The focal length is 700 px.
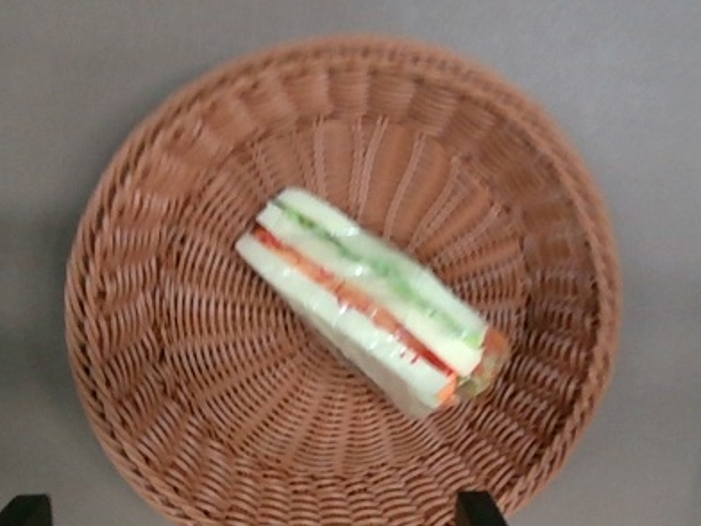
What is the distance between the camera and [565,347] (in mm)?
399

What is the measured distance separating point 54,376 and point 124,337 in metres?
0.067

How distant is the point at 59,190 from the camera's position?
38.4 centimetres

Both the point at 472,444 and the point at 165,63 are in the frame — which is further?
the point at 472,444

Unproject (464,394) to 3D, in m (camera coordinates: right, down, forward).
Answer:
(0.049, 0.057, 0.299)

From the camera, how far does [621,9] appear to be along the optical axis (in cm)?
39.9

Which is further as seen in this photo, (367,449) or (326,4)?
(367,449)

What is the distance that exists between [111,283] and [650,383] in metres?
0.340

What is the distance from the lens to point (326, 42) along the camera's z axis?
1.092 ft

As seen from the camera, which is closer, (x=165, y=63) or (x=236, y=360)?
(x=165, y=63)

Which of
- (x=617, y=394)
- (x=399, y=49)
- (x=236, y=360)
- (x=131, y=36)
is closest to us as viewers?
(x=399, y=49)

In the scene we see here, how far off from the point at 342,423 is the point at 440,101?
193mm

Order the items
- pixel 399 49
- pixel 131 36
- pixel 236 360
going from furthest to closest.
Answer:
pixel 236 360
pixel 131 36
pixel 399 49

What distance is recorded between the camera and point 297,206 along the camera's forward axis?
0.365 m

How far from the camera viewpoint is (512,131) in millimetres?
359

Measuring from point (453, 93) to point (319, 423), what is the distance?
0.666 feet

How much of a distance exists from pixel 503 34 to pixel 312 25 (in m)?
0.108

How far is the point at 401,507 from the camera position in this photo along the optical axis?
16.33 inches

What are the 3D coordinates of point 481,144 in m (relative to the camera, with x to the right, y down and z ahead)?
(0.071, -0.065, 0.379)

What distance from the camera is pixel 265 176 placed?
38.3cm

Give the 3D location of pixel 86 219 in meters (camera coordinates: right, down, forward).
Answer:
(-0.128, -0.021, 0.336)

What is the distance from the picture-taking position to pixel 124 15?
36.9 cm

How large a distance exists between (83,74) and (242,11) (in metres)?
0.092
